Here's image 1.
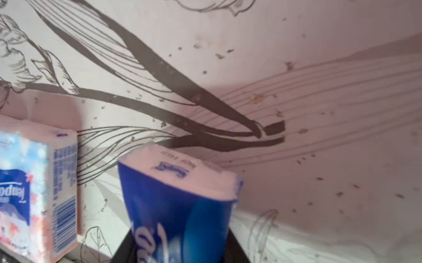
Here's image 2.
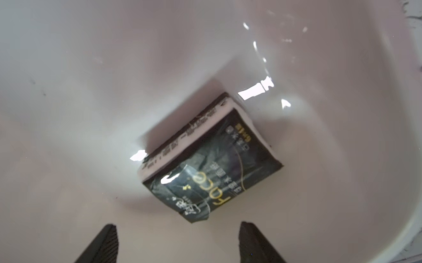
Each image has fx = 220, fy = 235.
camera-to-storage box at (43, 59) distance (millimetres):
98
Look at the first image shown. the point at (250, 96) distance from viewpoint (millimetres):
104
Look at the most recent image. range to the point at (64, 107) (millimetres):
112
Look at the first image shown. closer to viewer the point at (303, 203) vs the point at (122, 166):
point at (122, 166)
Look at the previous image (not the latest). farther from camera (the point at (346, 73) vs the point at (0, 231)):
point at (0, 231)
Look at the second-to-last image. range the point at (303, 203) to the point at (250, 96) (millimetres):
51
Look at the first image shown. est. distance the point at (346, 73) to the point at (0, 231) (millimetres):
208
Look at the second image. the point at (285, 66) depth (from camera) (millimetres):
119
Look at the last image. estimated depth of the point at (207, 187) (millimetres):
120
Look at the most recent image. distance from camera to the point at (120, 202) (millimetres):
152
